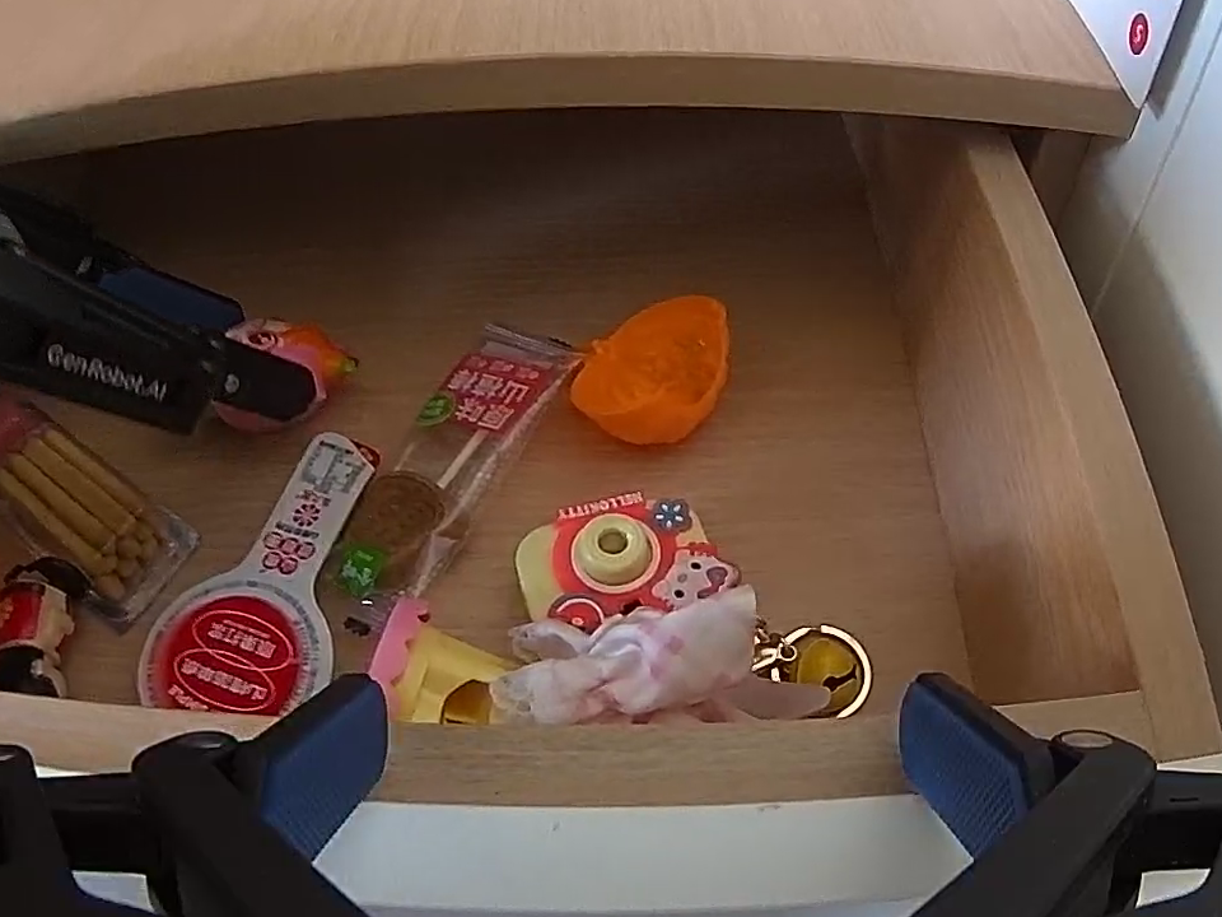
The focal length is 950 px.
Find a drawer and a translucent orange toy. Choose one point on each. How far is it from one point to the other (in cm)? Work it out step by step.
Drawer: at (920, 469), depth: about 29.0 cm
Translucent orange toy: at (644, 382), depth: about 29.2 cm
Difference in the image plane: about 9.1 cm
Depth difference = 29.2 - 29.0 = 0.2 cm
Straight-line distance = sqrt(difference in the image plane^2 + depth difference^2) = sqrt(9.1^2 + 0.2^2) = 9.1 cm
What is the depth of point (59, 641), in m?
0.246
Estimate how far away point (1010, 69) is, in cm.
23.9
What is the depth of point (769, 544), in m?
0.276
